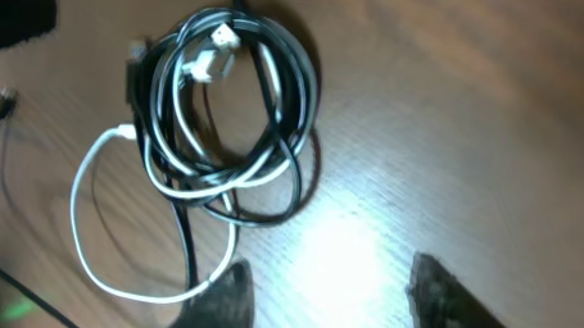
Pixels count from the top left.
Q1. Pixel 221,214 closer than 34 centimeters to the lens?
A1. Yes.

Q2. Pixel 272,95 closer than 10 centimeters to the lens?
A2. No.

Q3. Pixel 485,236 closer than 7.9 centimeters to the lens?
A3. No.

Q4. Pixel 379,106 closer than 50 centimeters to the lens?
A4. Yes.

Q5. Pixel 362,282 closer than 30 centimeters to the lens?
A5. Yes.

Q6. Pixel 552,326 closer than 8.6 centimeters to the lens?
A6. No.

